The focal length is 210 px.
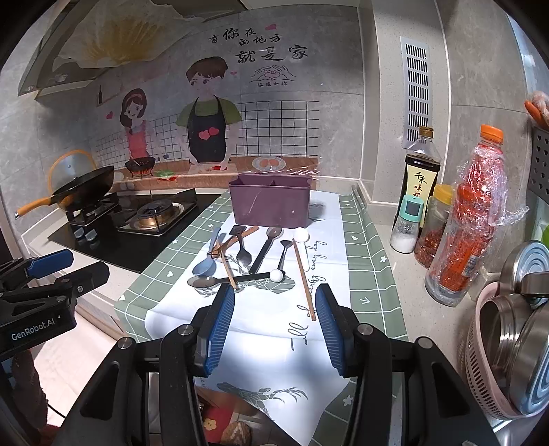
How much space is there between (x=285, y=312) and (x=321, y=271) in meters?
0.11

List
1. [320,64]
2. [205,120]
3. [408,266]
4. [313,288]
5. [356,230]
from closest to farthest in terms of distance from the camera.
[313,288]
[408,266]
[356,230]
[320,64]
[205,120]

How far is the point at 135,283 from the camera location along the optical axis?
1.089 feet

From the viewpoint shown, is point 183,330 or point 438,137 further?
point 438,137

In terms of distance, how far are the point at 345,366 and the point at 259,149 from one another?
0.72 m

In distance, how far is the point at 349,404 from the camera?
16.5cm

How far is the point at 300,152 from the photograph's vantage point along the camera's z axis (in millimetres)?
684

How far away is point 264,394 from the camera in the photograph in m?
0.20

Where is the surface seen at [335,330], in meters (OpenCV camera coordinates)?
(0.025, 0.043, 0.076)

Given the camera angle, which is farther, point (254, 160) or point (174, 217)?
point (254, 160)

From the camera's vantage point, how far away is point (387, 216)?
1.641 feet

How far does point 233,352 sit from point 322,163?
2.039 ft

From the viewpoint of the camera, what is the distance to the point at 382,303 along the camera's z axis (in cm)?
28.4

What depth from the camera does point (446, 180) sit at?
0.42 metres

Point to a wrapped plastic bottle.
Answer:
(472,219)

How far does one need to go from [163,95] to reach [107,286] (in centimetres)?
73.6

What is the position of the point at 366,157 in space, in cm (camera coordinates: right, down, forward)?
(27.5, -19.9, 57.5)

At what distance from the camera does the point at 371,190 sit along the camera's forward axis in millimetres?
526
